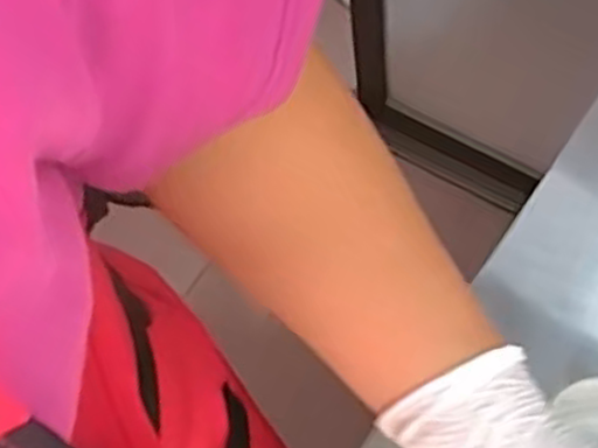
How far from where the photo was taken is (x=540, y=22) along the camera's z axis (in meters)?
1.388

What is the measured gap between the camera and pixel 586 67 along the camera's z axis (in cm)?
142.6

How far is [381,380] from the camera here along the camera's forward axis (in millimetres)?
322

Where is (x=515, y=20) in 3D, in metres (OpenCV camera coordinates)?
(0.350, -0.326, 1.430)

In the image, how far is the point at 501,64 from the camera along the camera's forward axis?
4.873ft

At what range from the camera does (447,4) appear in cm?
157.2

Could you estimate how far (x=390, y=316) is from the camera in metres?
0.312

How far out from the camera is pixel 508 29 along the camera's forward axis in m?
1.449

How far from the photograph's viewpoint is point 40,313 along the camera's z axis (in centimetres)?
18.8

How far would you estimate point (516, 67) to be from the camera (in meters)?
1.466
